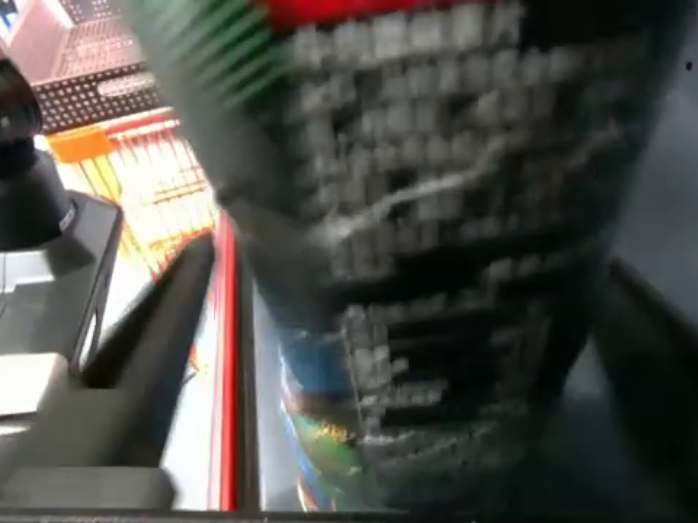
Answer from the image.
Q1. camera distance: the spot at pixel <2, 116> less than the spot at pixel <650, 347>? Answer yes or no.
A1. no

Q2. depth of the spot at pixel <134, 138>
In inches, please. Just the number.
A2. 26.1

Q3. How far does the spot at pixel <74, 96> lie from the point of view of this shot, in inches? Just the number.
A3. 24.2

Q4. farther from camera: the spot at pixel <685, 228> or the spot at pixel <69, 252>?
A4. spot at pixel <69, 252>

